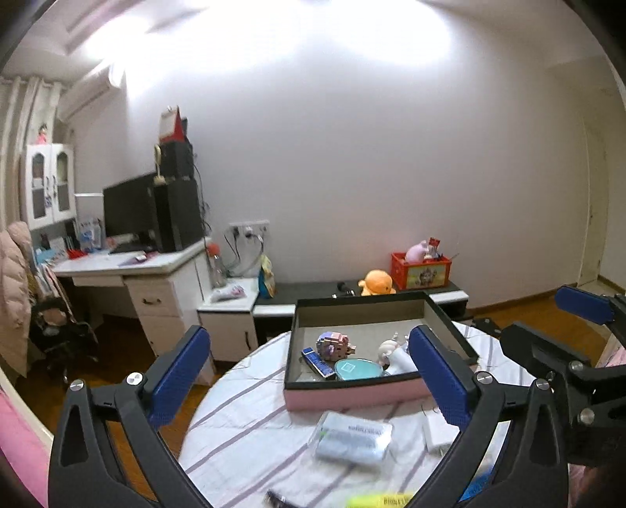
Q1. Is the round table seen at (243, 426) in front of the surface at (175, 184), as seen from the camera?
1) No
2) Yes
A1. 2

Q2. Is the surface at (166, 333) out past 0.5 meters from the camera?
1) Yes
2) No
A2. 1

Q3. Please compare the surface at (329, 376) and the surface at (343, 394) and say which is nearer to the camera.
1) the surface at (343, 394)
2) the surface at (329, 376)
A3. 1

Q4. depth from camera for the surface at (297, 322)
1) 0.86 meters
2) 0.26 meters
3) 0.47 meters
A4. 3

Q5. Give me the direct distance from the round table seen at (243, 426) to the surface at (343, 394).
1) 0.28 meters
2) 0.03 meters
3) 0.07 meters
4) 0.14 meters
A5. 4

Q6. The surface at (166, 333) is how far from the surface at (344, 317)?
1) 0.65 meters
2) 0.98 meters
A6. 2

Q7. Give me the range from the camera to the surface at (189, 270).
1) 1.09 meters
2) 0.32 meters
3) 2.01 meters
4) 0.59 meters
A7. 1

